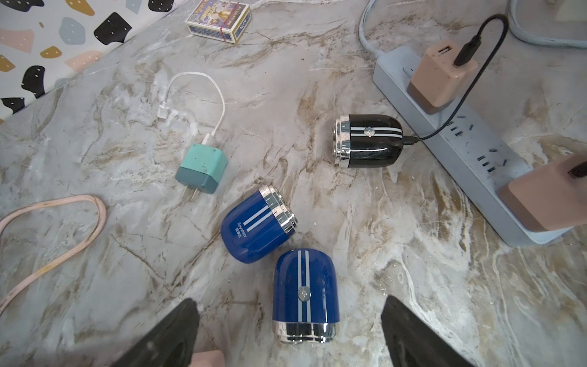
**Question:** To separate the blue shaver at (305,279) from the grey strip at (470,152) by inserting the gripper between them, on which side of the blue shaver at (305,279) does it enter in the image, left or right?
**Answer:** right

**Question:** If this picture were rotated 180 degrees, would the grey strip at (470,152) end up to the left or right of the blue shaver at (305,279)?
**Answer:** left

